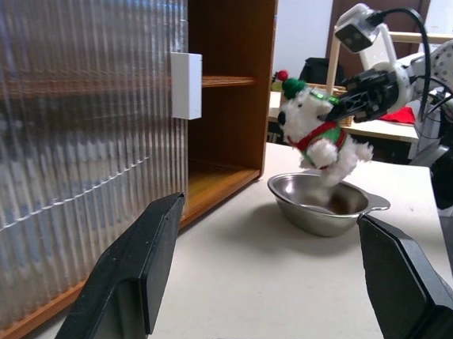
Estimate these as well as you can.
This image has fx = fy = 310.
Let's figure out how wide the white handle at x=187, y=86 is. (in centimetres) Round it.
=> 3cm
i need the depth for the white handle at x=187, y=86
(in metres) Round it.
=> 0.27m
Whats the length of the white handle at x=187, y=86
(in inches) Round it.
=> 2in
